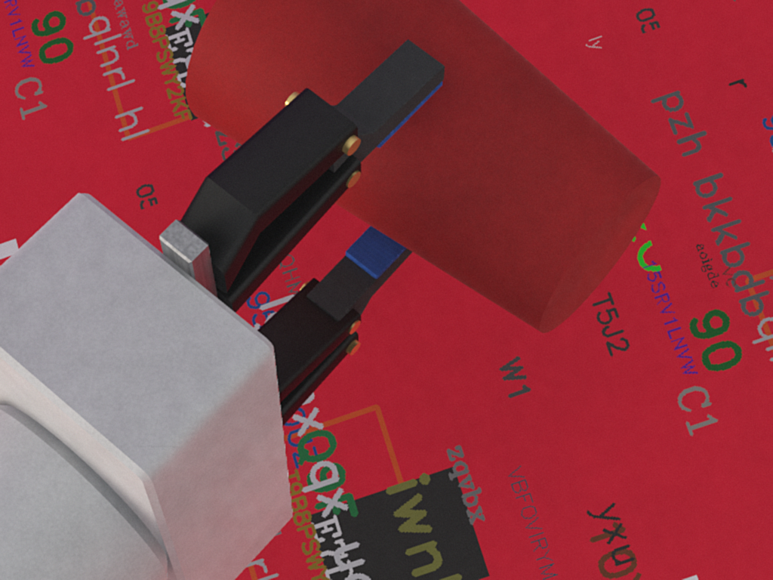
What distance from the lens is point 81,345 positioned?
361 mm

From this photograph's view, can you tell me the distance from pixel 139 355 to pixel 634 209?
0.14m

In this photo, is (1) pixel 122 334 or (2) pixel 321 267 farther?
(2) pixel 321 267

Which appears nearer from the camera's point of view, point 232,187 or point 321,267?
point 232,187

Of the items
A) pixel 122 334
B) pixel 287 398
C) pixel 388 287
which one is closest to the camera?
pixel 122 334

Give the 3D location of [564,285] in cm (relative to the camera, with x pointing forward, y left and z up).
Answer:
(42.3, -4.4, 0.1)

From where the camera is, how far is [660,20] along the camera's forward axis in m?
0.57

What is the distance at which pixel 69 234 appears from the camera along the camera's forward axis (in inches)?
14.63

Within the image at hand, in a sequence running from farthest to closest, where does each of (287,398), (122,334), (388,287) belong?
(388,287) → (287,398) → (122,334)

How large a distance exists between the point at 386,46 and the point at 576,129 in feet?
0.17

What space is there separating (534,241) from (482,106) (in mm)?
36

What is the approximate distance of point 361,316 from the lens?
560mm

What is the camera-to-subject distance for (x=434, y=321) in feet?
1.82

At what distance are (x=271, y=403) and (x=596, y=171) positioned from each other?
0.10 meters

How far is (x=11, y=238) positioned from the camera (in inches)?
23.03

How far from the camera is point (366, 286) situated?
473mm

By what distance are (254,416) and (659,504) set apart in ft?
0.63

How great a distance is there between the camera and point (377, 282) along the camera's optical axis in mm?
476

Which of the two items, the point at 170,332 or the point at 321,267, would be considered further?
the point at 321,267

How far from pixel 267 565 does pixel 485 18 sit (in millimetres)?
195

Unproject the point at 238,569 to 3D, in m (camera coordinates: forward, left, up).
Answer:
(0.453, 0.039, -0.073)

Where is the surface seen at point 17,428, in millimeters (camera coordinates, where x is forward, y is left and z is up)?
(386, 82, -31)

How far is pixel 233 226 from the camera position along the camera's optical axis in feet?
1.22
